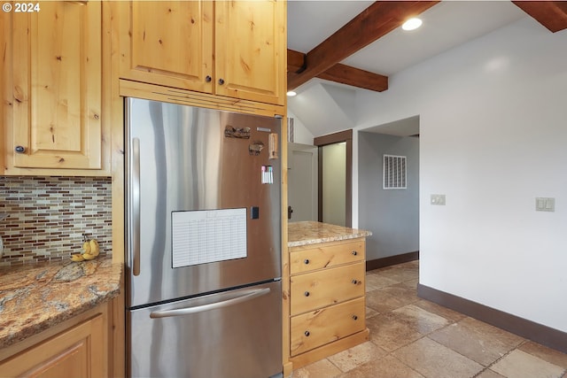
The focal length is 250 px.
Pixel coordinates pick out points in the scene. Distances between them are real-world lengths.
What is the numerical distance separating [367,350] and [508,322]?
1400 mm

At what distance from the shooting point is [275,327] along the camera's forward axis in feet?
5.49

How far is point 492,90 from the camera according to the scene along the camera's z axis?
7.89 feet

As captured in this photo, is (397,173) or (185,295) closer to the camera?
(185,295)

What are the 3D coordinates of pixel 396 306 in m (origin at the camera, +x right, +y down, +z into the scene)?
(1.27, 1.32, 2.79)

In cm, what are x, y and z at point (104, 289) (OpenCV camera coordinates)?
(-73, 41, 101)

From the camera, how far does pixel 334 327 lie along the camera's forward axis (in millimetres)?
1974

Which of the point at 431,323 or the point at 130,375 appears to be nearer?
the point at 130,375

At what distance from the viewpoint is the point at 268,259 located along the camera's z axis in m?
1.64

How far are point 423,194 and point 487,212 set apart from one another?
2.23 feet

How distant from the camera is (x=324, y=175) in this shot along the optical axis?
475 centimetres

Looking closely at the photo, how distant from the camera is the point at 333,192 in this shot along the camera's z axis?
15.6ft

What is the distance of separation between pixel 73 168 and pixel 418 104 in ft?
11.1

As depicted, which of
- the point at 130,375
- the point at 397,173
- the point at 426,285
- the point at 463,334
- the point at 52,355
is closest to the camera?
the point at 52,355

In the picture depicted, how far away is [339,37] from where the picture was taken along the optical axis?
7.71ft

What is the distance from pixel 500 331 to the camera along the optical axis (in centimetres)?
228

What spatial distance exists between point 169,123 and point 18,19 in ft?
2.46

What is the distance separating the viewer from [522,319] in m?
2.20

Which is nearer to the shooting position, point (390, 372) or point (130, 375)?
point (130, 375)

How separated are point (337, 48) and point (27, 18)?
7.13 feet

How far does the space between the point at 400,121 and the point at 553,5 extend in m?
1.72

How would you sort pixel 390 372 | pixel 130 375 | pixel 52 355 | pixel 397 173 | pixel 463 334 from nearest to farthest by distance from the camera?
pixel 52 355, pixel 130 375, pixel 390 372, pixel 463 334, pixel 397 173

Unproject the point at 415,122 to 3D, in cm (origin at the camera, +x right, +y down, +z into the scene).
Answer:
(180, -91, 340)
